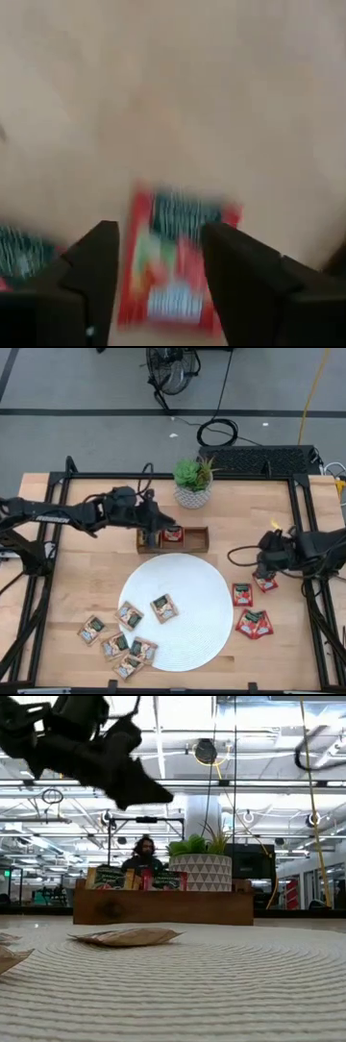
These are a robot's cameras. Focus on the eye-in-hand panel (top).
[request] Could you tell me how far to the left or right the red sachet @ [178, 245] is from the fingers, in millimeters?
[reply] 16 right
[request] how far away is the red sachet @ [178, 245] from the camera in this shot
Use millimeters. Number only.
[reply] 176
[request] How far is the red sachet @ [178, 245] from the tool's pointing line, up or down, in the wrist camera image, in millimeters?
[reply] 44 down
